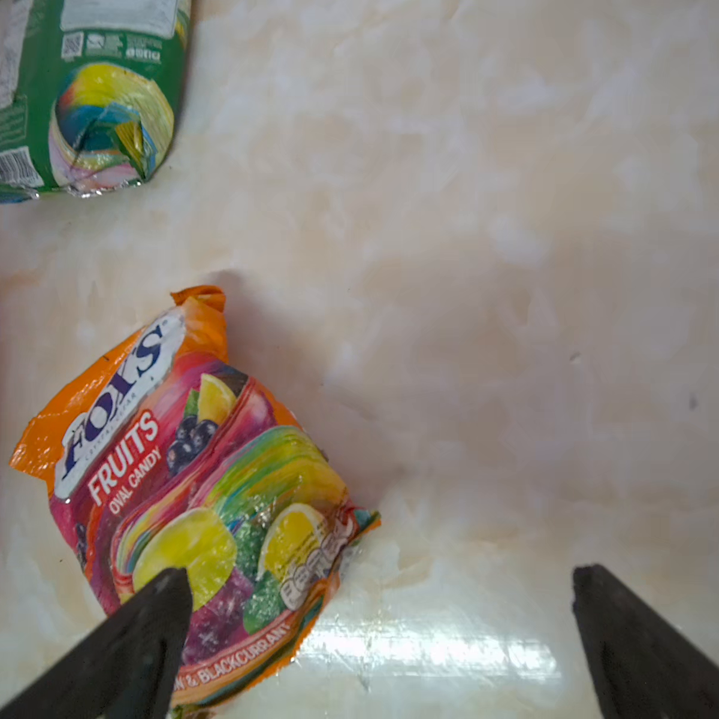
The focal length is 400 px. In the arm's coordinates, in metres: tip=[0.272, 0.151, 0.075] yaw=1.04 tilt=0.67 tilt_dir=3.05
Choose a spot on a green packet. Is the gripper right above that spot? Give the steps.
Green packet: at (88, 83)
Where the gripper would land: (429, 520)
Offset right in the image ≈ -0.160 m
Offset up in the image ≈ 0.191 m
Image right, in the arm's axes = (cos(yaw), sin(yaw)) = (cos(1.04), sin(1.04)) = (0.506, 0.862)
Image up, in the arm's axes = (-sin(yaw), cos(yaw)) = (-0.862, 0.506)
Move = offset right × image right + offset up × image up = -0.160 × (0.506, 0.862) + 0.191 × (-0.862, 0.506) = (-0.246, -0.041) m
Target = tip + move = (0.272, 0.151) + (-0.246, -0.041) = (0.026, 0.110) m
Length of the move = √((-0.246)² + (-0.041)²) = 0.249 m
Lined up (within 0.02 m)? 0.249 ≥ 0.02, so no
